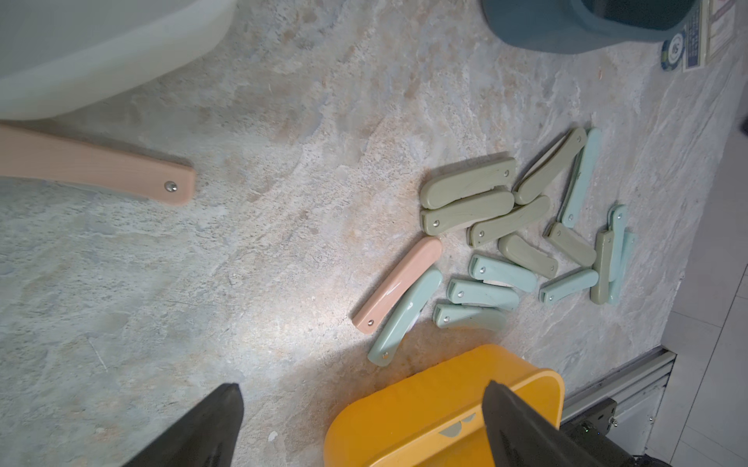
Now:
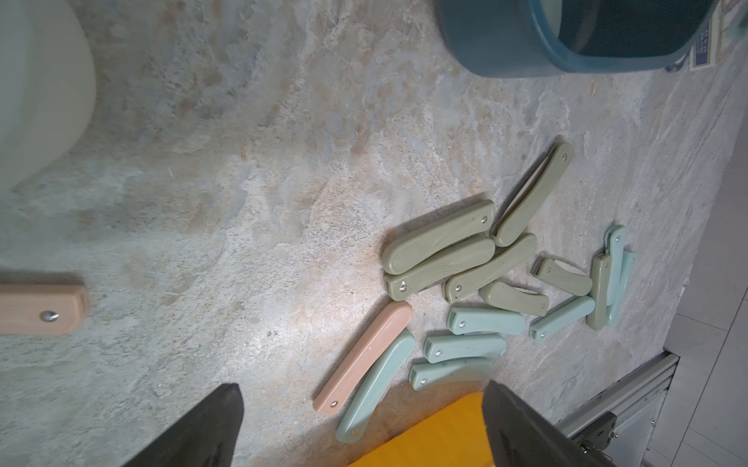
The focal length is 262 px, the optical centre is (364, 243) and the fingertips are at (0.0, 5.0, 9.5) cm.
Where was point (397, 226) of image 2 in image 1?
[434, 168]
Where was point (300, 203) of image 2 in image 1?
[361, 132]
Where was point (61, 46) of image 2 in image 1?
out of view
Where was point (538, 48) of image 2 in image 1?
[566, 11]
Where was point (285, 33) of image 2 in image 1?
out of view
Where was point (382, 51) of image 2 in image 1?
[434, 15]
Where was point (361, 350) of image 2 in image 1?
[397, 275]
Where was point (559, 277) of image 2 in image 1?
[567, 242]
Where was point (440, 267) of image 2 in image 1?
[468, 210]
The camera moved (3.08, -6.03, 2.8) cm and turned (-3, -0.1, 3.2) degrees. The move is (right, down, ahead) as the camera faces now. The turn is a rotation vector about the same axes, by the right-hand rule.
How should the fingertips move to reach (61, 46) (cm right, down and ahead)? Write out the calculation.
Same point in image 1: out of view, so can't triangulate
Estimated depth ≈ 9.3 cm
Right of the camera ≈ -10.8 cm
Down from the camera ≈ -6.6 cm
From the fingertips = (right, down, depth) - fingertips = (-10.8, -6.6, 9.3) - (0.0, 5.0, 9.5) = (-10.8, -11.6, -0.2) cm
Between the fingers? no
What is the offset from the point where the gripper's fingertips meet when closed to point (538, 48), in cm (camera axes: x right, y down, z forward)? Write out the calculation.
Same point in image 1: (566, 11)
Lens distortion: small, but non-square pixels can throw off triangulation
Estimated depth ≈ 11.5 cm
Right of the camera ≈ 7.7 cm
Down from the camera ≈ -8.1 cm
From the fingertips = (right, down, depth) - fingertips = (7.7, -8.1, 11.5) - (0.0, 5.0, 9.5) = (7.7, -13.1, 2.0) cm
Between the fingers? no
